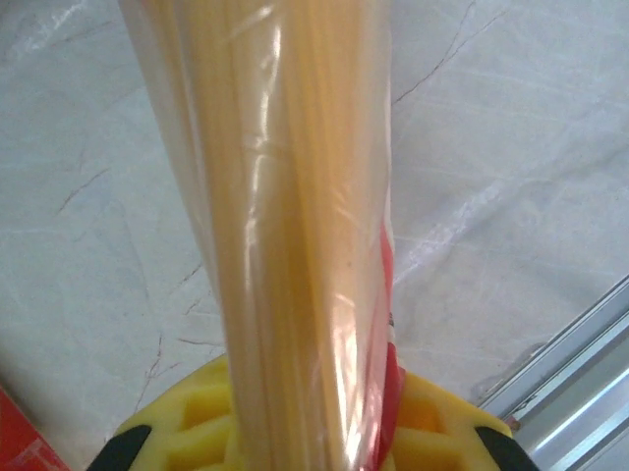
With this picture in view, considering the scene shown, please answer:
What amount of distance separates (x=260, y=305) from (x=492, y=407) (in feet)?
0.345

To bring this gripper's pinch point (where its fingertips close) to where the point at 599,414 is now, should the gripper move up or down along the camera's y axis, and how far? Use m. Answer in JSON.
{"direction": "down", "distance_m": 0.025}

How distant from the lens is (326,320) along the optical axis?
6.2 centimetres

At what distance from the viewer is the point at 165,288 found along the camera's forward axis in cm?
11.1

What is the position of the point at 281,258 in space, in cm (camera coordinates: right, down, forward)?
(-0.4, 0.3, 6.2)

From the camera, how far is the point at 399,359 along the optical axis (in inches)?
4.73

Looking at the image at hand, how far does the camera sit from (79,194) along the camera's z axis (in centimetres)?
10.5

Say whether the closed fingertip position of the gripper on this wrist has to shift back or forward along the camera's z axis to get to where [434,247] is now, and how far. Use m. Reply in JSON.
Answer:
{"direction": "forward", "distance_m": 0.024}

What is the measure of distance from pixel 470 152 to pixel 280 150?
7.0cm

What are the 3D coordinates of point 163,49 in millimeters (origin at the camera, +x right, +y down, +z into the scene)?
(-38, -49, 99)

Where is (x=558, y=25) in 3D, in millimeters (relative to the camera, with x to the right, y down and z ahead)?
(72, -61, 110)

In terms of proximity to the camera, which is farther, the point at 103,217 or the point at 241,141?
the point at 103,217

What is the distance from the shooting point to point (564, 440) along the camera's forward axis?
129 mm

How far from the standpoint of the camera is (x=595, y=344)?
126 mm

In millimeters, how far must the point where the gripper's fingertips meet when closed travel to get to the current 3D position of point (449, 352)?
53

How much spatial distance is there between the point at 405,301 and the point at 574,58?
87 millimetres

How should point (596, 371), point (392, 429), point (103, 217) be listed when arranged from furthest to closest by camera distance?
point (596, 371) → point (103, 217) → point (392, 429)

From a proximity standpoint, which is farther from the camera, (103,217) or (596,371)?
(596,371)

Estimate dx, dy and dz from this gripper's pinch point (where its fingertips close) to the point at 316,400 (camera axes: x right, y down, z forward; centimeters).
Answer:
(0.0, -1.0, -3.3)

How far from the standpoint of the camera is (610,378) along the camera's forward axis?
12.8 cm

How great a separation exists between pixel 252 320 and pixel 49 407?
94mm

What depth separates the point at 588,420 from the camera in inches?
5.06

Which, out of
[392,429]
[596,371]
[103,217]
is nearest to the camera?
[392,429]

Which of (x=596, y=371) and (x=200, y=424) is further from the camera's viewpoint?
(x=596, y=371)

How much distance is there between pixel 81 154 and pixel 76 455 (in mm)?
90

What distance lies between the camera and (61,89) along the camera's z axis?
10.1 cm
